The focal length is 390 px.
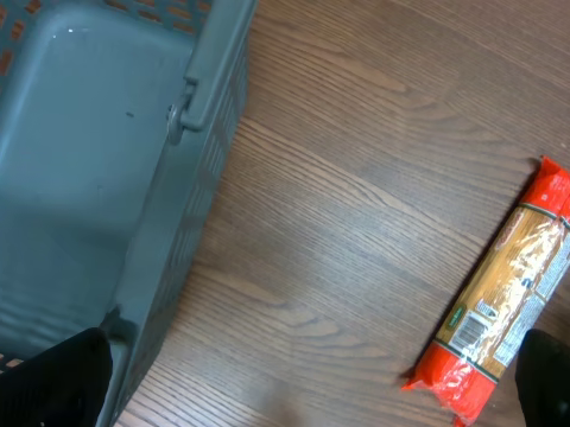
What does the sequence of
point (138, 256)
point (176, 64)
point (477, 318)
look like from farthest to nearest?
point (176, 64)
point (477, 318)
point (138, 256)

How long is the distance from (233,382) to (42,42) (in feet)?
1.385

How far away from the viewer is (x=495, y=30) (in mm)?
444

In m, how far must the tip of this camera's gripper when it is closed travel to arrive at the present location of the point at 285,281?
0.338

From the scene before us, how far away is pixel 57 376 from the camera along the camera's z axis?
2.94 inches

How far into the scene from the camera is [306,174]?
436mm

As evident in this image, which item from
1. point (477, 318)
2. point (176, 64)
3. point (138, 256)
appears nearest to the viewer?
point (138, 256)

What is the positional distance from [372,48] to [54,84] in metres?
0.355

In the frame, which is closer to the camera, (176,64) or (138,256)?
(138,256)

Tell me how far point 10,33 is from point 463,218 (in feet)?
1.697

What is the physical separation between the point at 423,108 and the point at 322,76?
12.3cm

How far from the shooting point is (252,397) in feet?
1.393

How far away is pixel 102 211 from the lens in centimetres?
42.1

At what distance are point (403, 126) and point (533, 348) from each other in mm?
387

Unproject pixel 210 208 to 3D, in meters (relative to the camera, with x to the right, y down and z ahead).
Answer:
(-0.082, -0.006, 0.436)

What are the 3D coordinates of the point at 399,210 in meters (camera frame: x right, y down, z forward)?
(0.131, -0.003, 0.433)

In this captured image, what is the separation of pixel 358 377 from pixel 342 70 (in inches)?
13.76

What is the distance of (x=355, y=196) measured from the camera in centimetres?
43.4

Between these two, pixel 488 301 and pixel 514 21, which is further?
pixel 514 21

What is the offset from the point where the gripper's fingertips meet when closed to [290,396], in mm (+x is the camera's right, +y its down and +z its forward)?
(2, 169, 329)

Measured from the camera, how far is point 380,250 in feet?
1.414

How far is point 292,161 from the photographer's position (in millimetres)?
437

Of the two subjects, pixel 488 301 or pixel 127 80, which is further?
pixel 127 80

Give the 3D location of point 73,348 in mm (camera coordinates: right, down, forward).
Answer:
(-44, 28, 82)

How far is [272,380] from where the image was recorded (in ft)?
1.395

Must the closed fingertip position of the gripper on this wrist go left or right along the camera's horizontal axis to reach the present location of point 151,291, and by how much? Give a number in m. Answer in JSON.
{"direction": "left", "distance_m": 0.060}

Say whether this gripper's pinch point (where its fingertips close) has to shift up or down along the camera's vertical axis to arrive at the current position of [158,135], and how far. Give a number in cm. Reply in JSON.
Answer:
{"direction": "up", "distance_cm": 11.7}
